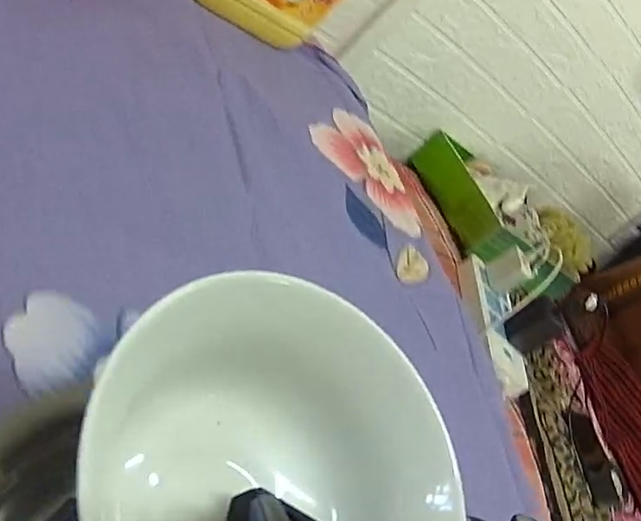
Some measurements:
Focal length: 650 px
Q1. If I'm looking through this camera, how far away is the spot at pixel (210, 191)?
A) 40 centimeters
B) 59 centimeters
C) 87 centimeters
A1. A

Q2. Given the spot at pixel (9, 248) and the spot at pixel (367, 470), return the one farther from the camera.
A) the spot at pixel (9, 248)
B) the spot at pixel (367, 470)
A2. A

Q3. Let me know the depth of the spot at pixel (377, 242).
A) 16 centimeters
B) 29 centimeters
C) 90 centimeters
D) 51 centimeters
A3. D

